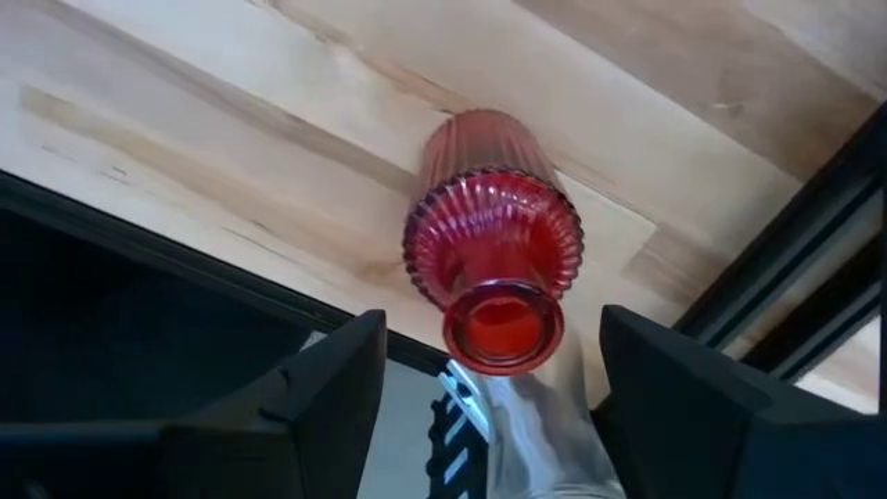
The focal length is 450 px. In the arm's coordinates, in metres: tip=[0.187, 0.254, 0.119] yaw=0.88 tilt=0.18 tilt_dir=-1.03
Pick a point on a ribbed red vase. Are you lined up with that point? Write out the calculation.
Ribbed red vase: pixel (494, 230)
Spot straight below the gripper: (495, 300)
Gap right in the picture: about -0.001 m
Gap up in the picture: about 0.006 m
Picture right, in the arm's axes = (cos(yaw), sin(yaw)) = (cos(0.88), sin(0.88)) = (0.637, 0.771)
Picture up, in the arm's axes = (-sin(yaw), cos(yaw)) = (-0.771, 0.637)
Move = gap right * picture right + gap up * picture up = -0.001 * (0.637, 0.771) + 0.006 * (-0.771, 0.637) = (-0.005, 0.003) m
Goal = tip + move = (0.187, 0.254) + (-0.005, 0.003) = (0.182, 0.257) m
Length of the move = sqrt((-0.005)^2 + 0.003^2) = 0.006 m
Lined up (within 0.02 m)? 0.006 < 0.02, so yes
